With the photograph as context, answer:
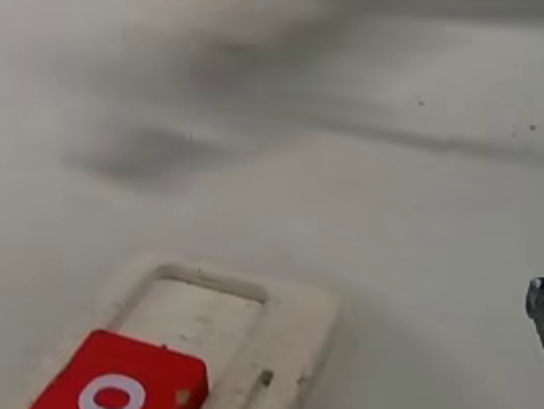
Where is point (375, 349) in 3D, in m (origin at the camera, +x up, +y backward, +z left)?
(-0.038, -0.210, -0.027)

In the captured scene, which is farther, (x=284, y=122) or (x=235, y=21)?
(x=235, y=21)

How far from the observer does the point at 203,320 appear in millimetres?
204

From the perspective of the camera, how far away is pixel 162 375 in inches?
6.82

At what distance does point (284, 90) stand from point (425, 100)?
0.055 metres

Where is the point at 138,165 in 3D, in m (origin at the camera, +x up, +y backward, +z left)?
(0.014, -0.282, 0.047)

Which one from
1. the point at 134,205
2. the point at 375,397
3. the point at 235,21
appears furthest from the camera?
the point at 235,21

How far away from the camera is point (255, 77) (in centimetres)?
33.2

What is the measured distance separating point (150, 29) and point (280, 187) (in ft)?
0.482

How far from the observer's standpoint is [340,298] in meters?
0.226

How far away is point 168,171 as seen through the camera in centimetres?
27.7

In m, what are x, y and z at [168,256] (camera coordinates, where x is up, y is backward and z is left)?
(-0.015, -0.223, 0.029)

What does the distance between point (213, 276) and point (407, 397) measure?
6.0 cm

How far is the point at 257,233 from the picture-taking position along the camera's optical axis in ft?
0.811

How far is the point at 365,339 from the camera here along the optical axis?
213 millimetres

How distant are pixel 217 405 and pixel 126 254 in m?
0.081

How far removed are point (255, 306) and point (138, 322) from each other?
31 millimetres

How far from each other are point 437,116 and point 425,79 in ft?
0.094

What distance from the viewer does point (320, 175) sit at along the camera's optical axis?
0.889 feet

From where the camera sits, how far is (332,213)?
254 millimetres

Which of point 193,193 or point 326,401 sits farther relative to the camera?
point 193,193

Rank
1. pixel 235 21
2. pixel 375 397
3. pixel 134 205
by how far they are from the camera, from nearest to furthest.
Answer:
pixel 375 397, pixel 134 205, pixel 235 21
